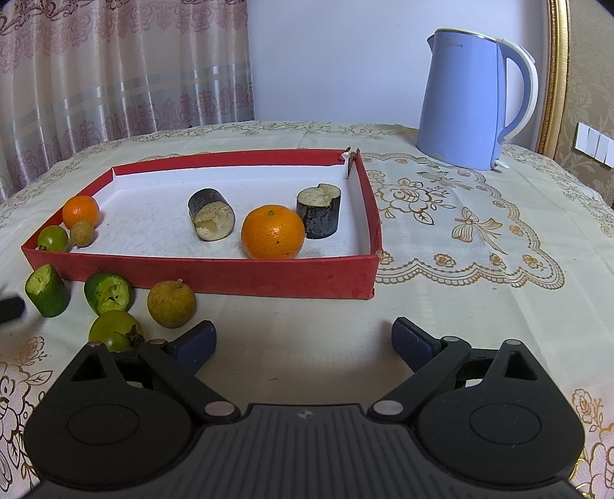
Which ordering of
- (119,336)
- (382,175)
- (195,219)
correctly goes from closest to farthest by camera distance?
(119,336)
(195,219)
(382,175)

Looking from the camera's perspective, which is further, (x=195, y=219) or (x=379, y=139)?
(x=379, y=139)

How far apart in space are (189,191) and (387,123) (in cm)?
93.4

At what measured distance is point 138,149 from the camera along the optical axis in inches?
19.64

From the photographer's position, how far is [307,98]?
1.084 metres

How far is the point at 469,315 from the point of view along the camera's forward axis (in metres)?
0.161

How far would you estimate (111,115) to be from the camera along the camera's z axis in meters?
0.750

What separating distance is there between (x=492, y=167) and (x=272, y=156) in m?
0.359

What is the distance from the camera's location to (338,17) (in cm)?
81.4

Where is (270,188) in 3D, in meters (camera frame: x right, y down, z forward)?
(-0.036, -0.071, 0.298)

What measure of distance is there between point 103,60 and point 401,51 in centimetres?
104.3

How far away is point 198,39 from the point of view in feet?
2.939

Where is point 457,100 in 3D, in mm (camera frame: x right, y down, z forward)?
(234, -237, 347)

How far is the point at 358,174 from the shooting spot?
27.1cm

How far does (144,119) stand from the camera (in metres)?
0.857

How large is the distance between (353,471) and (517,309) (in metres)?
0.187

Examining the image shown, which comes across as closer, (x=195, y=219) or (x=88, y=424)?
(x=88, y=424)

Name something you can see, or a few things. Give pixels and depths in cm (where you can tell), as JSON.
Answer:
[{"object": "green fruit", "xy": [115, 330], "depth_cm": 12.0}, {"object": "blue electric kettle", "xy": [470, 100], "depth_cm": 33.5}, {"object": "lace-patterned cloth", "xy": [480, 230]}, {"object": "shallow red tray", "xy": [215, 275], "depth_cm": 16.2}, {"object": "small brown fruit", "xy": [81, 233], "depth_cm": 21.1}]
